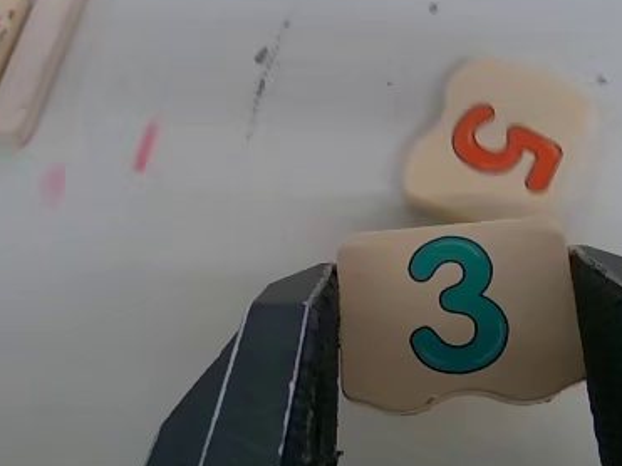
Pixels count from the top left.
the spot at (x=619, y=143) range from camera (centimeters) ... 12.6
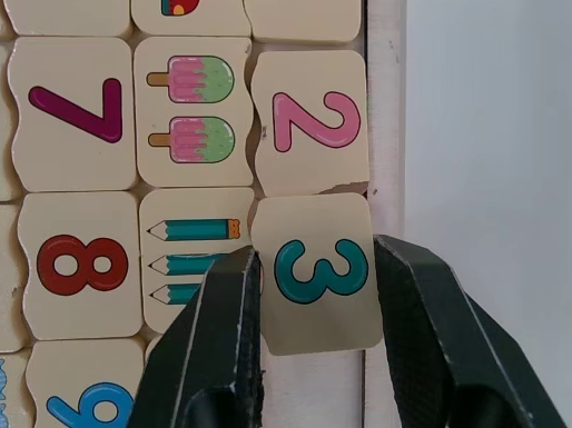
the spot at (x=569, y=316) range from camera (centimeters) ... 12.0
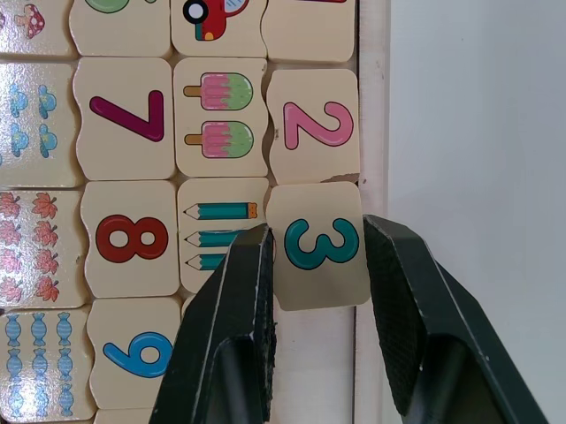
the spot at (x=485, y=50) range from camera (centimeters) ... 11.0
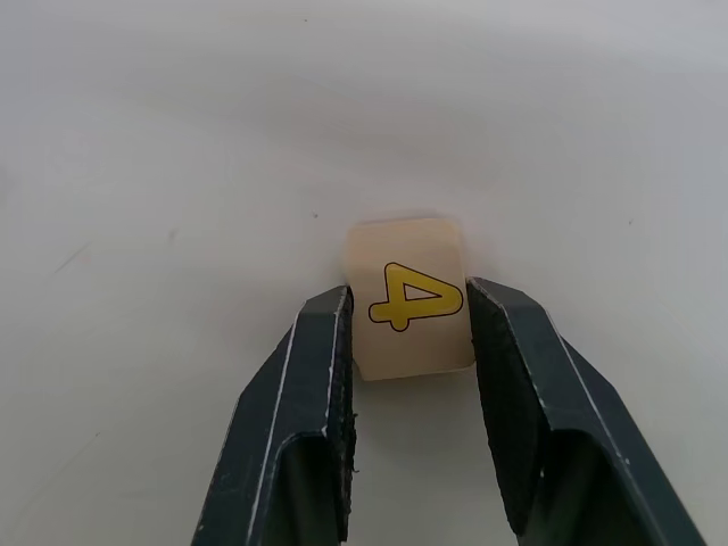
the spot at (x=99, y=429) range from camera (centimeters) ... 9.3
